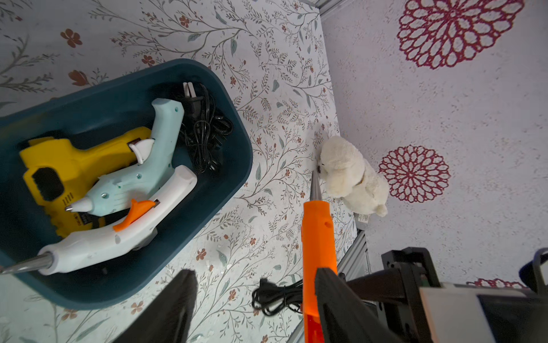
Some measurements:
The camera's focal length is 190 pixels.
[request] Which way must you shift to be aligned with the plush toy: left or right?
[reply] right
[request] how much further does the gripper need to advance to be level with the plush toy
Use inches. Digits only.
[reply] 13.3
